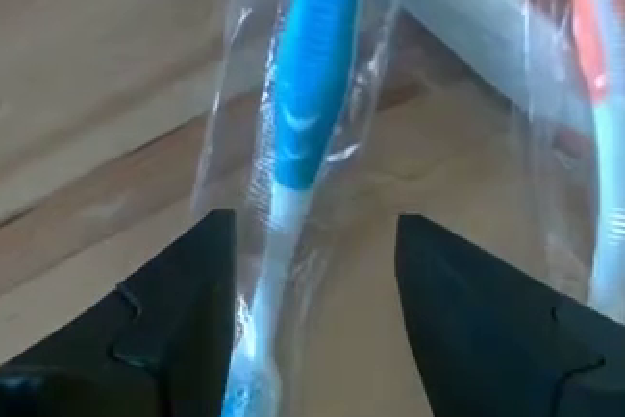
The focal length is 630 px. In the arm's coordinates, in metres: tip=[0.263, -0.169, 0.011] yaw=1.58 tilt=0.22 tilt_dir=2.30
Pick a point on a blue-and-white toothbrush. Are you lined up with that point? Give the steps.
Blue-and-white toothbrush: pixel (300, 122)
Where the gripper would land: (309, 238)
Gap right in the picture ~ -0.004 m
Gap up in the picture ~ 0.023 m
Picture right, in the arm's axes = (cos(yaw), sin(yaw)) = (cos(1.58), sin(1.58)) = (-0.009, 1.000)
Picture up, in the arm's axes = (-sin(yaw), cos(yaw)) = (-1.000, -0.009)
Move = gap right * picture right + gap up * picture up = -0.004 * (-0.009, 1.000) + 0.023 * (-1.000, -0.009) = (-0.023, -0.004) m
Goal = tip + move = (0.263, -0.169) + (-0.023, -0.004) = (0.240, -0.173) m
Distance to move = sqrt((-0.023)**2 + (-0.004)**2) = 0.023 m
Lined up (within 0.02 m)? 0.023 >= 0.02, so no
